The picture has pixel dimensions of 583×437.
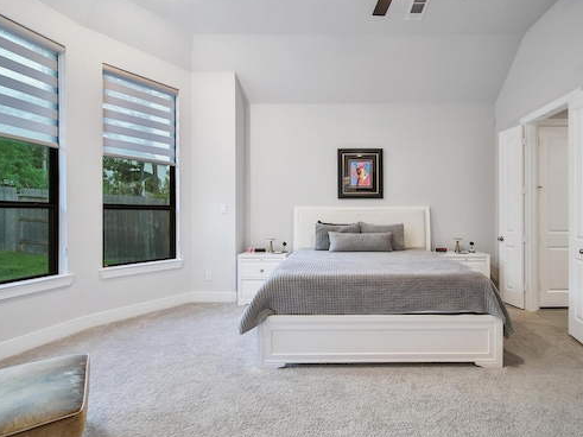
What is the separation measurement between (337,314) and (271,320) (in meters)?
0.48

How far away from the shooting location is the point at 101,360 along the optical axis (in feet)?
8.39

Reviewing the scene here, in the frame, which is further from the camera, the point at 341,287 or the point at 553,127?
the point at 553,127

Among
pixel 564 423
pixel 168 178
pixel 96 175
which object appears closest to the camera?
pixel 564 423

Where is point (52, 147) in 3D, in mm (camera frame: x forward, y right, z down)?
(3053, -2144, -641)

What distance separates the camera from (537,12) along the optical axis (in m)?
3.09

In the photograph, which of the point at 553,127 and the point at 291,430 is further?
the point at 553,127

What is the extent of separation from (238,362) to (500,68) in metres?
4.49

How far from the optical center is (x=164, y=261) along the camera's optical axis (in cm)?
387

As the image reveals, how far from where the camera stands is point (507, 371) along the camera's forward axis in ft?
6.87

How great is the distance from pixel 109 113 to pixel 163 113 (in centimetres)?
59

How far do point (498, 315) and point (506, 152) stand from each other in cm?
249

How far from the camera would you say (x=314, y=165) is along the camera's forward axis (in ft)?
14.6

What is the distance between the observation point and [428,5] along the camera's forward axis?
121 inches

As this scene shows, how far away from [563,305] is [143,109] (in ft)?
17.5

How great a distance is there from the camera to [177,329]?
125 inches

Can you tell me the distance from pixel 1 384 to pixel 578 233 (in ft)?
12.9

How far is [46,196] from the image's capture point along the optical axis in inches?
121

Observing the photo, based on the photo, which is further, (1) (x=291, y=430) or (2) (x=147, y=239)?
(2) (x=147, y=239)

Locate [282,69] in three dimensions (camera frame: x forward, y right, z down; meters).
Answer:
(4.04, -0.10, -1.90)

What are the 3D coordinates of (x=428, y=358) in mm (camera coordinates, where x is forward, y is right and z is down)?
(2187, 990, 1003)

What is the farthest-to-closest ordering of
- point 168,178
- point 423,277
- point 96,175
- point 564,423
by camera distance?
1. point 168,178
2. point 96,175
3. point 423,277
4. point 564,423

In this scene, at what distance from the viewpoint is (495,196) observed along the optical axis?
417 centimetres
